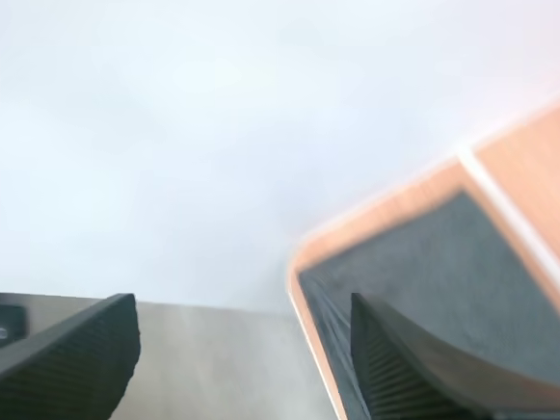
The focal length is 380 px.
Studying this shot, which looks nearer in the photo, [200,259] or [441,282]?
[441,282]

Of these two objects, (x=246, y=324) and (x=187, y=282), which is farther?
(x=246, y=324)

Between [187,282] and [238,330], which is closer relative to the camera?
[187,282]

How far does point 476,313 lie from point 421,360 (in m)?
0.27

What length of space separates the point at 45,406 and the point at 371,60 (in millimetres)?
210

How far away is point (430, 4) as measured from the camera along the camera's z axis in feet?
0.63

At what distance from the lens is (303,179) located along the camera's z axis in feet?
0.99

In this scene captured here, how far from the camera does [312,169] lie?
296mm

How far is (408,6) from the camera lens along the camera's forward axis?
0.613 feet

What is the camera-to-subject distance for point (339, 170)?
0.31 m

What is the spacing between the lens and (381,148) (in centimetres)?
31.1

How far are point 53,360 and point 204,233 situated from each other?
24.0 centimetres

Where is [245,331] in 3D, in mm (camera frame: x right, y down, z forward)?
(-98, 344, 1053)

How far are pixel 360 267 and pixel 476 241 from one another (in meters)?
0.10

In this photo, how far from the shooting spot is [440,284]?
0.31 metres

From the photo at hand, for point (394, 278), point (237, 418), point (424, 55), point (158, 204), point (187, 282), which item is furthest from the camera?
point (237, 418)

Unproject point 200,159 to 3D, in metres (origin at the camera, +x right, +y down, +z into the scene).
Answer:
(-0.048, -0.030, 0.226)

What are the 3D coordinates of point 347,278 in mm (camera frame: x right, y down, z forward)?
(61, 63, 341)

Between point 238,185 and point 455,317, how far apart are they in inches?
7.96

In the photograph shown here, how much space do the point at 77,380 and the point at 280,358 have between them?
0.98 meters

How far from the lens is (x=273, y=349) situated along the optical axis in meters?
1.01

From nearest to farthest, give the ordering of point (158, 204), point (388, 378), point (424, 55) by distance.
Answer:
point (388, 378) < point (424, 55) < point (158, 204)

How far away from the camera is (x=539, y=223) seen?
0.29m
